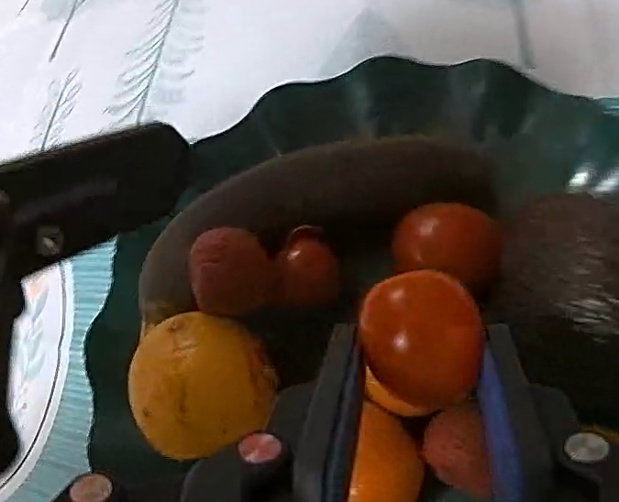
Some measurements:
Operator: Where in the image do you see an orange-red tomato, and how far from the camera (in centimetres)?
Robot: (423, 340), 10.4 cm
